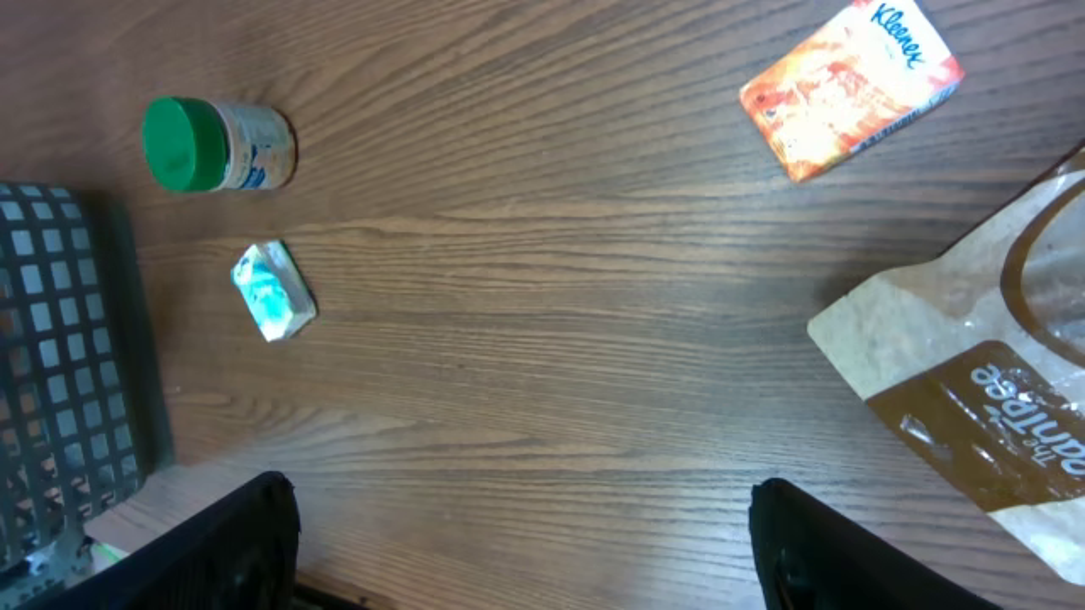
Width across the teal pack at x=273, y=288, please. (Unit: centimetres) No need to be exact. 5 centimetres
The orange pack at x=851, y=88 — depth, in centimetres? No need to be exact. 24 centimetres
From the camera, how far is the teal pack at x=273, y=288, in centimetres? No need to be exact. 45 centimetres
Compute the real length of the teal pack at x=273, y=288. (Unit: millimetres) 80 millimetres
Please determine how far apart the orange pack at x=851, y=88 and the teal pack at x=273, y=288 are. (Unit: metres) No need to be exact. 0.42 metres
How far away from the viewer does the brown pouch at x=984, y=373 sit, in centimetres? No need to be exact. 22 centimetres
